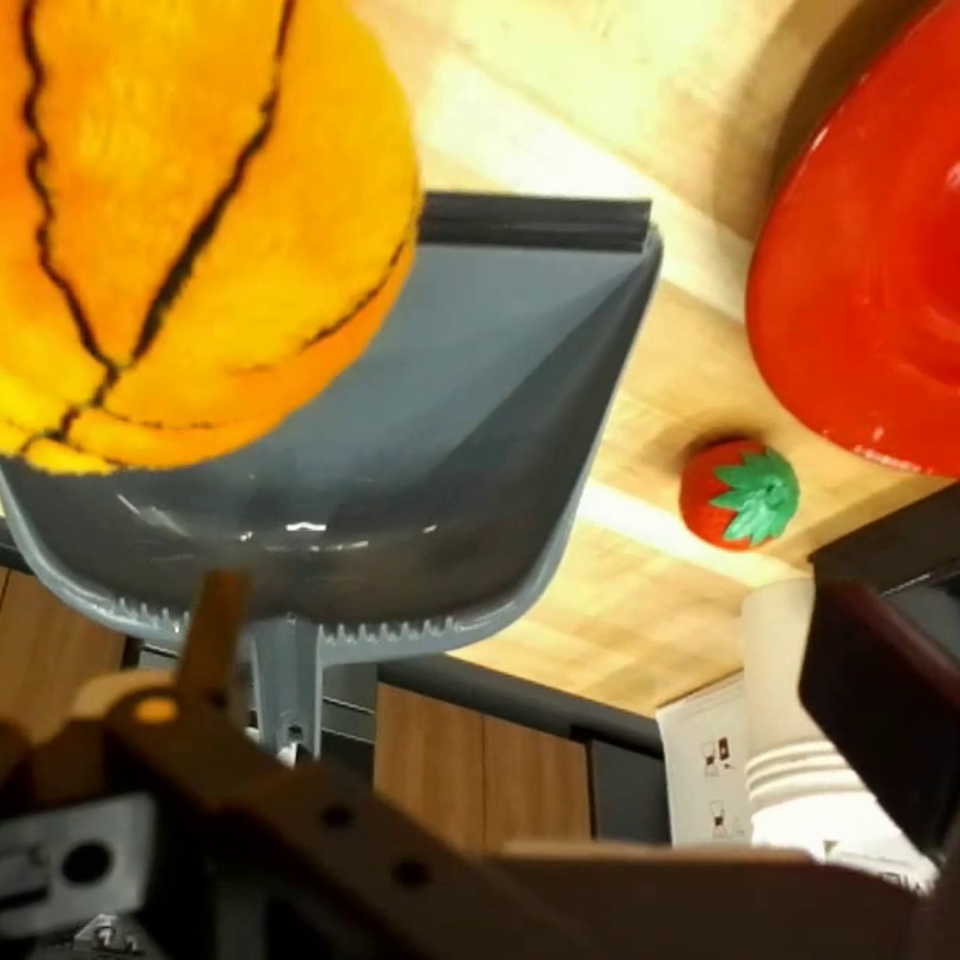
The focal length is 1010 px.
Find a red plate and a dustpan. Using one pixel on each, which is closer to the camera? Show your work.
Red plate: at (955, 318), depth ≈ 32.5 cm
Dustpan: at (429, 443), depth ≈ 41.4 cm
Compare the depths: 32.5 < 41.4
Closer to the camera: red plate
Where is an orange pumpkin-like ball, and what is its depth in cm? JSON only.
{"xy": [125, 223], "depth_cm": 19.9}
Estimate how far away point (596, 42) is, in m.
0.26
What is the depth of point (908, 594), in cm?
42.8
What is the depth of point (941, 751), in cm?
12.6
